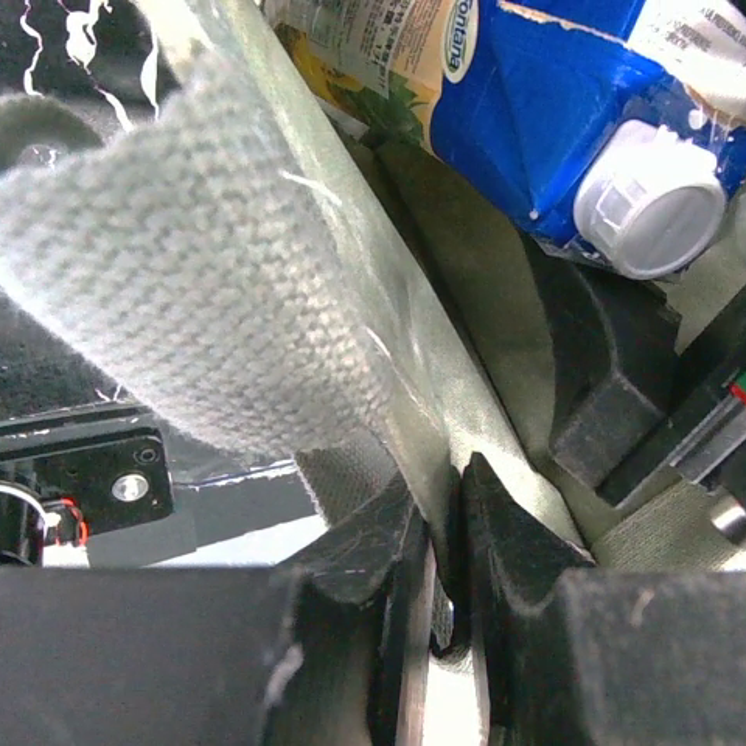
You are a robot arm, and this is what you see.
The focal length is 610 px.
How big is the gap between the gripper tips and the white cap?
A. 4.2 cm
B. 7.5 cm
B
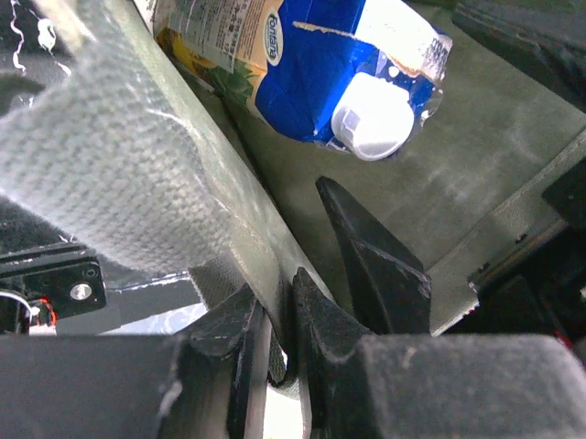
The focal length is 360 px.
How big is the gap between the gripper tips and the white cap?
A. 7.0 cm
B. 3.8 cm
C. 12.9 cm
D. 2.1 cm
A
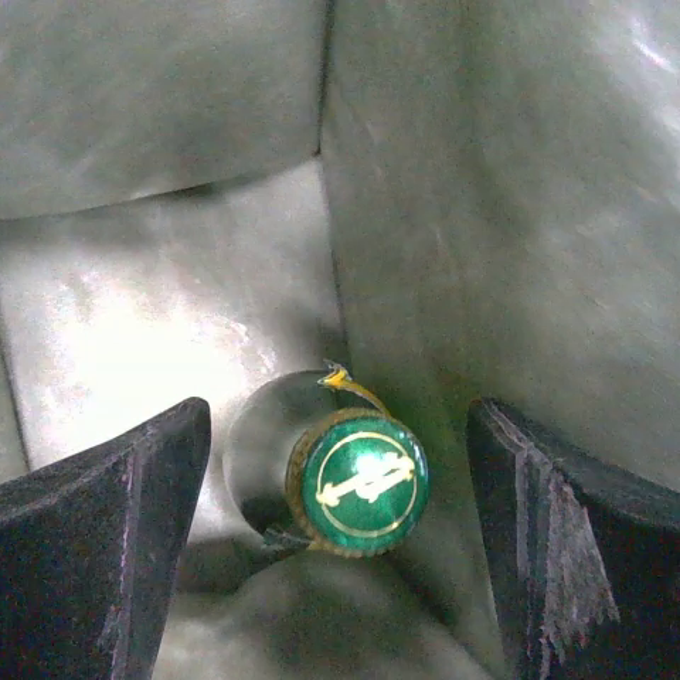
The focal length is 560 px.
How big is the gap between the gripper tips and the green bottle?
A. 3.1 cm
B. 4.6 cm
B
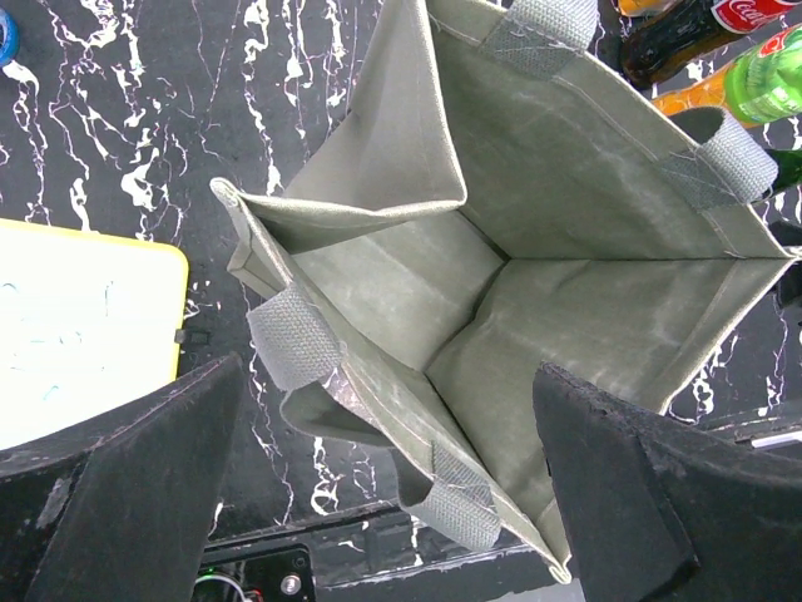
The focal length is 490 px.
How big is the gap between the gripper tips and the green bottle located at 765,78?
A. 42.8 cm
B. 86.0 cm
C. 21.3 cm
A
